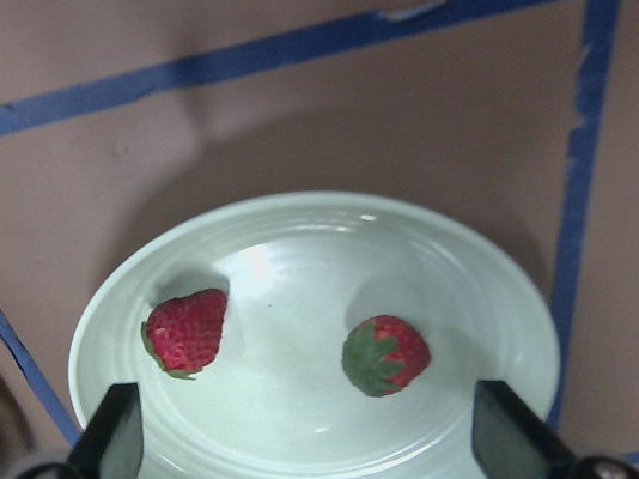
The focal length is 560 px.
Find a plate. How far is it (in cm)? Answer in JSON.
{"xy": [268, 444], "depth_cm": 27.5}
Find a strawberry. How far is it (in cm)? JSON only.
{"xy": [388, 353], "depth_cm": 20.9}
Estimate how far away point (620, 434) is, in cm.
27.5
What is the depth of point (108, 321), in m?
0.219
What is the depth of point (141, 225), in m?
0.214
